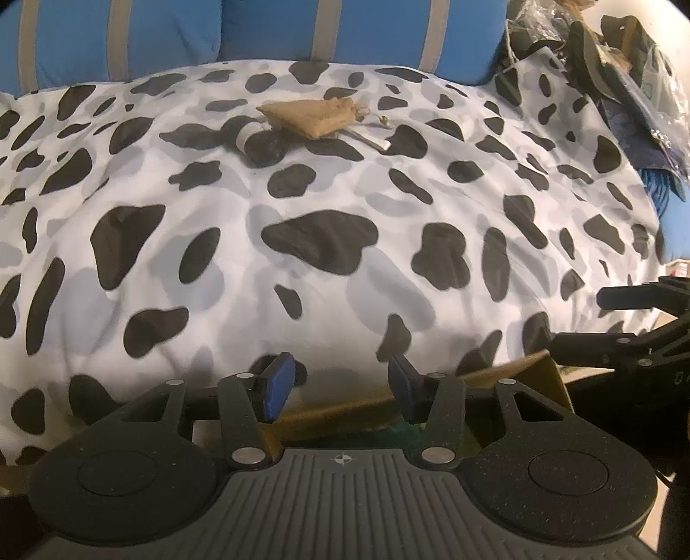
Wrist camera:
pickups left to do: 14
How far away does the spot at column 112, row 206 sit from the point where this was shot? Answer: 25.2cm.
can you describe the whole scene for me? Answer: a white cloth with black and grey cow-print spots is spread over a wide surface, with a small tan pouch and a dark rounded item lying near the back. blue cushions with beige stripes line the far edge, and bags and other clutter are piled at the right. black gripper parts with blue tips fill the bottom, in front of an open cardboard box.
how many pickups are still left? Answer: there are 14 pickups left.
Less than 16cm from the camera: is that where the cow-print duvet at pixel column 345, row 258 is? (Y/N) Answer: N.
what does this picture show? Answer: a robot gripper's view of a cow-print cloth with a small tan pouch on it, blue striped cushions behind and an open cardboard box below.
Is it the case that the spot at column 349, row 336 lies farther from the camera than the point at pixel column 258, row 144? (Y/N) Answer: N.
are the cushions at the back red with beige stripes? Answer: no, they're blue with beige stripes
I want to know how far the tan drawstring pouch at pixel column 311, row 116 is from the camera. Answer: 33.0cm.
